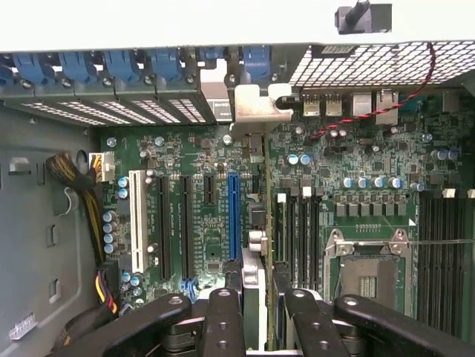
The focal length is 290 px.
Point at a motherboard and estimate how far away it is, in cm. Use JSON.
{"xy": [357, 191], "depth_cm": 25.0}
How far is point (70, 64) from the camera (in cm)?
12.9
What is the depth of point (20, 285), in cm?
17.0
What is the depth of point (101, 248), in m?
0.251
